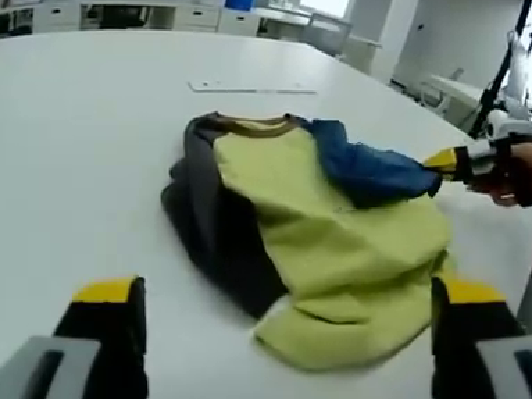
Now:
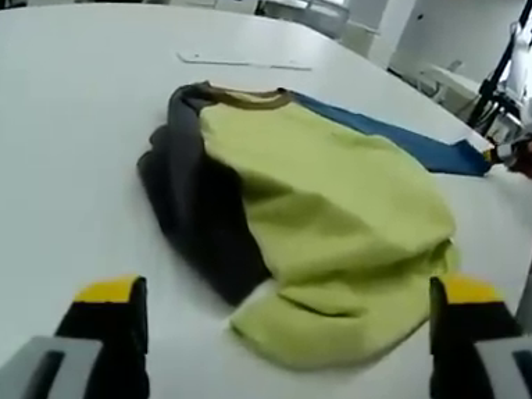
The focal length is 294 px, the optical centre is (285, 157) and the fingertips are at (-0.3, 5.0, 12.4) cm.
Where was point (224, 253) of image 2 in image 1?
[245, 273]
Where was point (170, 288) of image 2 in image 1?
[196, 305]
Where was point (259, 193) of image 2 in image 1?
[273, 219]
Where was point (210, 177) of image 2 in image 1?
[228, 206]
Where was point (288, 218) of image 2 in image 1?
[300, 240]
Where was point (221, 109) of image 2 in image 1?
[232, 139]
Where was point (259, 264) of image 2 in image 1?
[276, 282]
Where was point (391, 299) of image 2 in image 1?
[394, 307]
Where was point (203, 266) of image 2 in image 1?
[227, 285]
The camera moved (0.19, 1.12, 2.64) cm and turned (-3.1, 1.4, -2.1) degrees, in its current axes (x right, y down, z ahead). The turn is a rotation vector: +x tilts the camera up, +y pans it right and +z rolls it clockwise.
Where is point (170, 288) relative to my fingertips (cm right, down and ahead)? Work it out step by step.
In image 1: (196, 305)
Lens distortion: too large to triangulate
Estimated depth ≈ 15.8 cm
Right of the camera ≈ -7.1 cm
Down from the camera ≈ 8.1 cm
Offset = (right, down, depth) − fingertips = (-7.1, 8.1, 15.8) − (-0.3, 5.0, 12.4) = (-6.8, 3.1, 3.4) cm
Between the fingers? no
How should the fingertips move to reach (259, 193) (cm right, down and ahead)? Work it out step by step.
In image 1: (273, 219)
Lens distortion: small
Without the rotation = (273, 219) rotated by (3.1, -1.4, 2.1) degrees = (264, 202)
Parallax in y = 202 − 193 = 9 px, too small to triangulate
Estimated depth ≈ 21.3 cm
Right of the camera = (x − centre x) × depth / focal length = (259 − 285) × 21.3 / 294 = -1.9 cm
Down from the camera = (y − centre y) × depth / focal length = (193 − 157) × 21.3 / 294 = 2.6 cm
Offset = (right, down, depth) − fingertips = (-1.9, 2.6, 21.3) − (-0.3, 5.0, 12.4) = (-1.6, -2.4, 8.9) cm
Between the fingers? no
